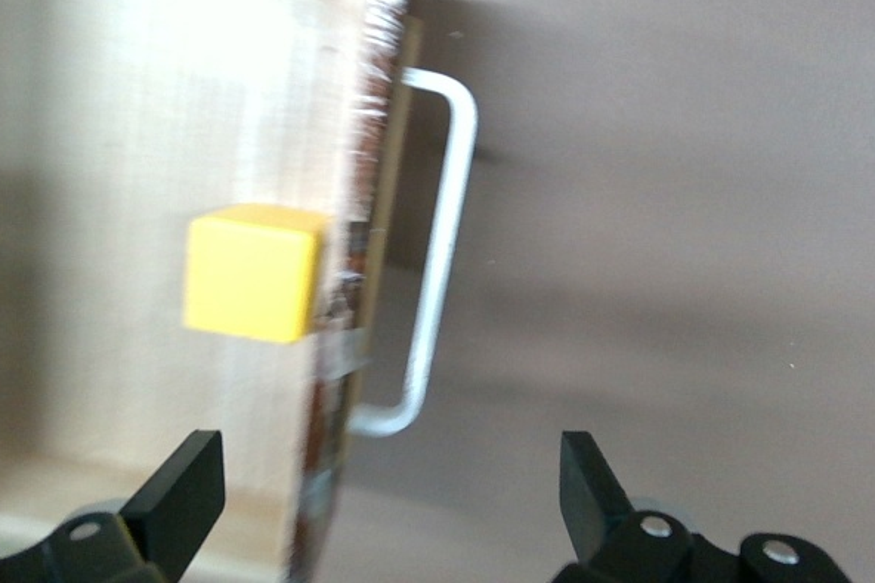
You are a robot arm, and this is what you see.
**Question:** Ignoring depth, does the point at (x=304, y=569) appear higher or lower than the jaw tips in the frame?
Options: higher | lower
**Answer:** lower

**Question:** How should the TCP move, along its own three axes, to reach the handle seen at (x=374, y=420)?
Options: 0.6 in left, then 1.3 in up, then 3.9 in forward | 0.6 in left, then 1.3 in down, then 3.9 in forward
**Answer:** 0.6 in left, then 1.3 in down, then 3.9 in forward

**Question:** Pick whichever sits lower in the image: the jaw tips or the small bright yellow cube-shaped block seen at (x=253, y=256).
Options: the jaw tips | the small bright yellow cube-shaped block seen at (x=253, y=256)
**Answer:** the jaw tips

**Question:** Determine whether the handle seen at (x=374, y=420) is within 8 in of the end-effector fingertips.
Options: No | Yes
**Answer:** Yes

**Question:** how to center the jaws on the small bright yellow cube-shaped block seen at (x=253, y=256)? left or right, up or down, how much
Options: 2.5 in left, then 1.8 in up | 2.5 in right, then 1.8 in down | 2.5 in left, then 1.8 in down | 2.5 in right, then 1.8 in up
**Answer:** 2.5 in left, then 1.8 in up

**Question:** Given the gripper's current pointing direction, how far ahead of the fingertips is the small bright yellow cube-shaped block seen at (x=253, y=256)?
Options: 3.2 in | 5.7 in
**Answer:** 3.2 in

